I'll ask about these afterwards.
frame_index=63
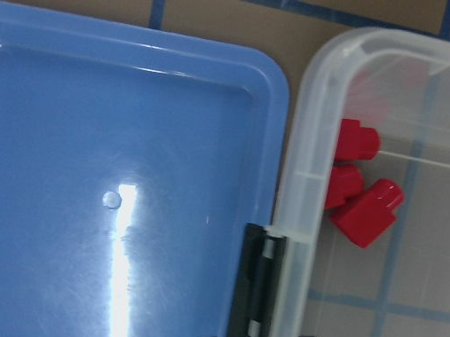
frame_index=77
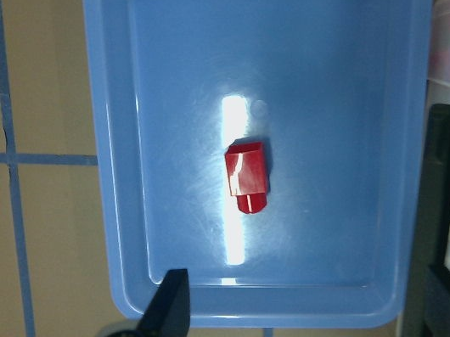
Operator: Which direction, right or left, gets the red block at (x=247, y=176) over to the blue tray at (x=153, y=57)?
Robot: left
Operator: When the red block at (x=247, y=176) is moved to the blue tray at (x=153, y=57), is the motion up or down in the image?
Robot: up
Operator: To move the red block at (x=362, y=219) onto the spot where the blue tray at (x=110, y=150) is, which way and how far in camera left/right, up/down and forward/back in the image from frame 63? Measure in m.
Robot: left: 0.202 meters, up: 0.056 meters, forward: 0.016 meters
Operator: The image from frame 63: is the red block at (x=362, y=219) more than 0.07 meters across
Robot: no
